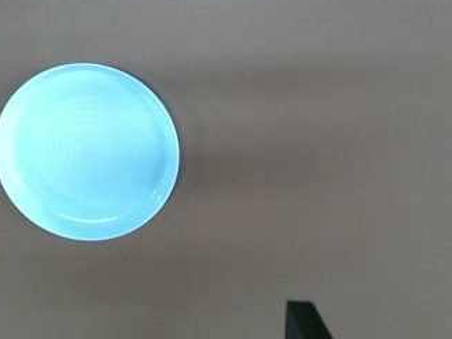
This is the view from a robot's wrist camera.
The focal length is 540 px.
[request] Please report the distance between the fingertips and the plate at (87, 149).
[reply] Around 39.6 centimeters.
